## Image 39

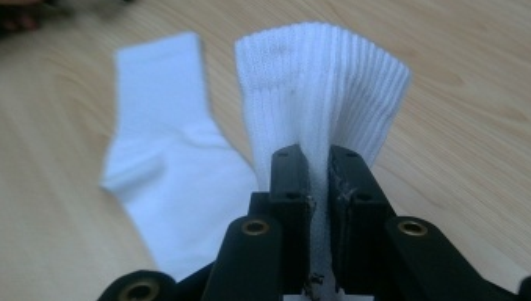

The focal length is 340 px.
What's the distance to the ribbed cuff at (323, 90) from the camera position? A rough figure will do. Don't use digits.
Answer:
ten centimetres
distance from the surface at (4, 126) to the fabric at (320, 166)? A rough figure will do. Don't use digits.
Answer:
twenty-nine centimetres
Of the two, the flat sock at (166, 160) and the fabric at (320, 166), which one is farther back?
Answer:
the flat sock
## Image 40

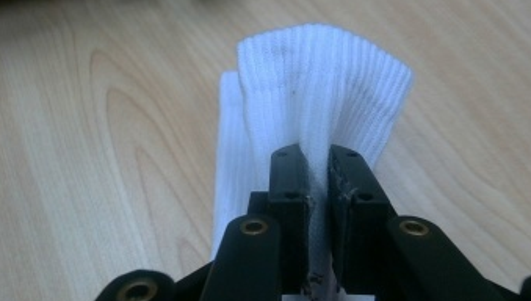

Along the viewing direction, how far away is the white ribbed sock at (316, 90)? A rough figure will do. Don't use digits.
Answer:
ten centimetres
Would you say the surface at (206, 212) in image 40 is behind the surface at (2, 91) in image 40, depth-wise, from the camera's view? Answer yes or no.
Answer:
no
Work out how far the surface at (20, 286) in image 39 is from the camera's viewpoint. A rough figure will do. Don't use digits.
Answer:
twenty-one centimetres
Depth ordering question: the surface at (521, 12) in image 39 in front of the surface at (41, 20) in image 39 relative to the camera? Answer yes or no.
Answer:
yes
